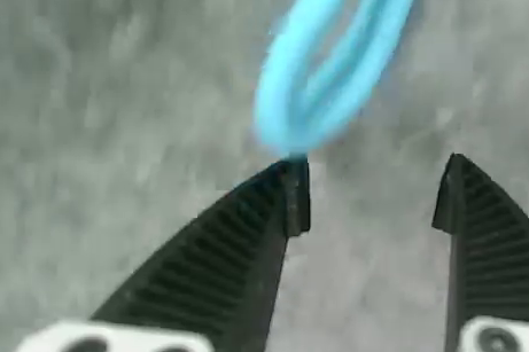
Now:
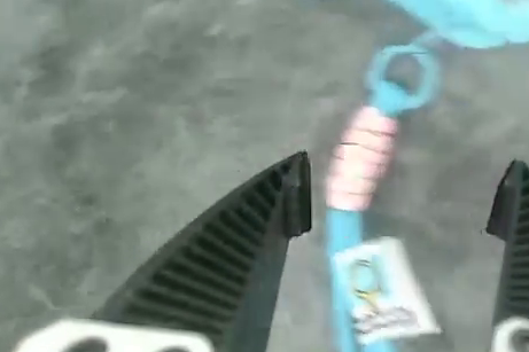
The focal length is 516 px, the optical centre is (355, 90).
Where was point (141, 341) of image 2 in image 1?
on the gripper
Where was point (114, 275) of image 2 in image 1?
[160, 38]
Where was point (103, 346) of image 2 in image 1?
on the gripper
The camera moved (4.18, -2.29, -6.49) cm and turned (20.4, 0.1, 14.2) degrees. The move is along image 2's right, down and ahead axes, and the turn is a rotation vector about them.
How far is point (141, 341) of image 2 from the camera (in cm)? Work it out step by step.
Match in image 1: it moves with the camera, so can't triangulate
Depth: about 7.2 cm
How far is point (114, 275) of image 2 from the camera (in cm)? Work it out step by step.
Match in image 1: (160, 38)
Lens distortion: small
Without the rotation = (160, 38) rotated by (-20.4, -0.1, -14.2) degrees = (167, 276)
Disparity in x = 167 - 114 = 53 px
Pixels from centre = 167 - 355 = -188 px
Depth = (focal length * move right - pixels from centre * move ahead) / disparity = (516 * 4.18 - (-188) * (-6.49)) / 53 = (2156.88 - 1220.12) / 53 = 936.76 / 53 = 17.7 cm
